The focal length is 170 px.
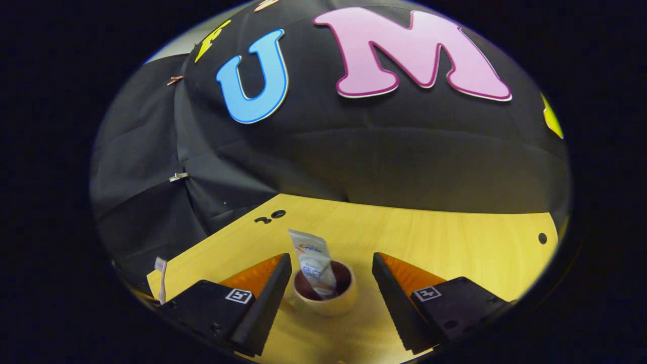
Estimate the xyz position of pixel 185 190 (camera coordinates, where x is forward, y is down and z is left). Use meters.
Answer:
(0.648, 0.024, 0.762)

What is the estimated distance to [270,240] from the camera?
1.285 feet

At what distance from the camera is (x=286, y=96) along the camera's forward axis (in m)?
0.33

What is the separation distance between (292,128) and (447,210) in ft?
1.57

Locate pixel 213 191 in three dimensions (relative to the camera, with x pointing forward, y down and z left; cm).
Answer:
(66.4, 3.0, 54.5)

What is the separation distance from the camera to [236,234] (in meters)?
0.44

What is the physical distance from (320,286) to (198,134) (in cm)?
77.6

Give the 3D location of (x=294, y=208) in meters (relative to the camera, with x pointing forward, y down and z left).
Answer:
(0.547, 0.084, 0.102)

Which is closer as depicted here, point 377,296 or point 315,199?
point 377,296

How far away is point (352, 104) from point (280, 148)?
0.892 ft

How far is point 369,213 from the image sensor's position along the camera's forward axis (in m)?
0.43

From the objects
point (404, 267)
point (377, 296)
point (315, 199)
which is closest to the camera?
point (404, 267)

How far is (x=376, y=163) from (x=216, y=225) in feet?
2.89

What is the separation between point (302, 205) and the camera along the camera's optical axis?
0.56 m

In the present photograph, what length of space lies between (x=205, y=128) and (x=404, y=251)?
2.690ft

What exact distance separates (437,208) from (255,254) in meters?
0.48

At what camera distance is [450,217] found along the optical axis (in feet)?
1.04

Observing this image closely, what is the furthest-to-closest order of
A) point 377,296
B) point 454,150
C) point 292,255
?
1. point 292,255
2. point 454,150
3. point 377,296

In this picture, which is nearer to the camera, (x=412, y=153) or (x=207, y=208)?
(x=412, y=153)

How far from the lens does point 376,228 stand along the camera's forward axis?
14.54 inches

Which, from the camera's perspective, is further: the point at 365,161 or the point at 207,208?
the point at 207,208

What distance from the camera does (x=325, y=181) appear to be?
48.7 cm

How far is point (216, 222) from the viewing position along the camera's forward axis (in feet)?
2.41
